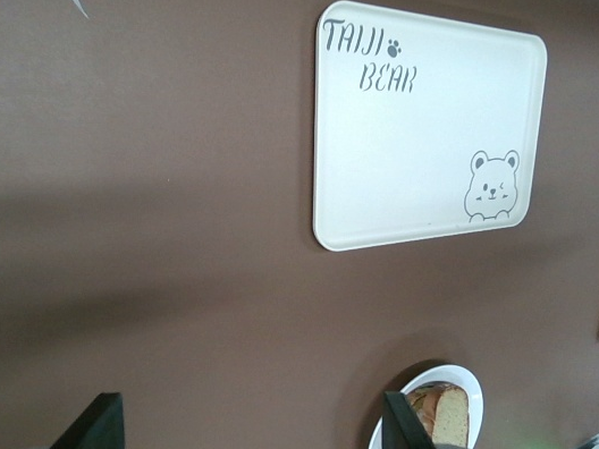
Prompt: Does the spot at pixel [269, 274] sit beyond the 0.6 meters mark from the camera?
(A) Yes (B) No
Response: (B)

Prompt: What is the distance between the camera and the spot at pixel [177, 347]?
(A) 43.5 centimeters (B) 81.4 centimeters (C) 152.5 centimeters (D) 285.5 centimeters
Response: (A)

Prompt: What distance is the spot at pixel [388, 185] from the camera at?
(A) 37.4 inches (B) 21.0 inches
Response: (B)

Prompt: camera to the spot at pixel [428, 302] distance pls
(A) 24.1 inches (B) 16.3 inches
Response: (A)

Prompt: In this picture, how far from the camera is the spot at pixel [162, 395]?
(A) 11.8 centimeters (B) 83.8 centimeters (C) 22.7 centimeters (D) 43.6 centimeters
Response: (D)

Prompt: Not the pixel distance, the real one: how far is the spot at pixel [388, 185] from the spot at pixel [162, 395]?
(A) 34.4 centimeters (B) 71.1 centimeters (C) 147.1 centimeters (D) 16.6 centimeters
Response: (A)

